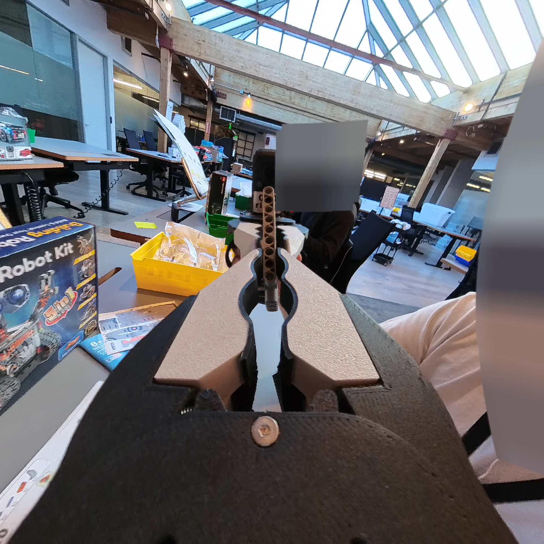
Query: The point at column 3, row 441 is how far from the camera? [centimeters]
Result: 28.5
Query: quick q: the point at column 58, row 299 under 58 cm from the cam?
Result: Yes
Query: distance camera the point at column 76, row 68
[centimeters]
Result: 452.9
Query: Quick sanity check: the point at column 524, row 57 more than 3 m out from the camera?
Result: Yes
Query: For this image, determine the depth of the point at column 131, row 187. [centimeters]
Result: 459.7
